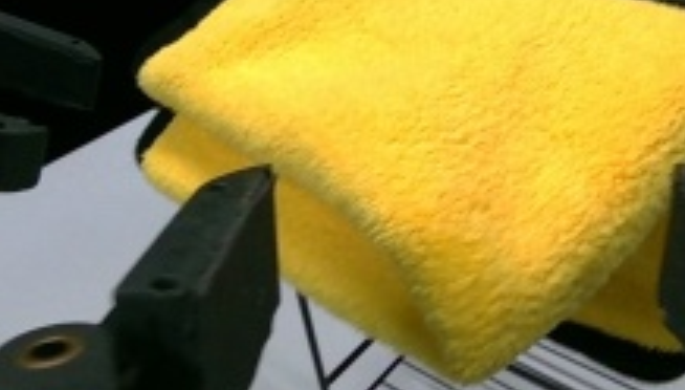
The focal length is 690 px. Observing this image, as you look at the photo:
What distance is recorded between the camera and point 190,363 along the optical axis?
0.072 meters

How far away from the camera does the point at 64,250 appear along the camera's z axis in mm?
577

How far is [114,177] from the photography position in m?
0.659

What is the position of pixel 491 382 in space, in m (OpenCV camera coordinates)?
(0.090, 0.112, 0.406)

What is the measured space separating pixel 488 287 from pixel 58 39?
186mm

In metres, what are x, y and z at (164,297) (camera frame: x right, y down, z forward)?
(-0.017, 0.010, 0.071)

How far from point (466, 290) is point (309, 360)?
0.320 meters

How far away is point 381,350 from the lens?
0.439 m

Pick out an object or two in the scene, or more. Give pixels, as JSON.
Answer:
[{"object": "towel", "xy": [485, 139]}]

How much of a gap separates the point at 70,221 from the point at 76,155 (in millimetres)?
116

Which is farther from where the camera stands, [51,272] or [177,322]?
[51,272]

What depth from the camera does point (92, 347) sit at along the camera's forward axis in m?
0.069

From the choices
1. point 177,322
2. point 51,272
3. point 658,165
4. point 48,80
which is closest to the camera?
point 177,322

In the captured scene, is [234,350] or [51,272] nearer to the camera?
[234,350]

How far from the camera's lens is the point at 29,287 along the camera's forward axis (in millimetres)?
543

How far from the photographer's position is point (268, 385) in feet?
1.420

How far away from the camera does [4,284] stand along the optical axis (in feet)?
1.813

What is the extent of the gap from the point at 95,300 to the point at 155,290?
0.481 m
